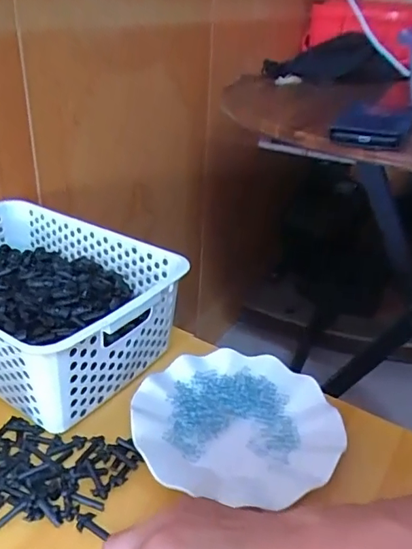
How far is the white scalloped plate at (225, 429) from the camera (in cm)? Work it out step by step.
Endpoints: (130, 429), (345, 429)
Physical size: about 20.2 cm
Apparent size = 345 - 130 = 215 px
Focal length: about 490 px
Distance = focal length * physical size / apparent size = 490 * 20.2 / 215 = 46.0 cm
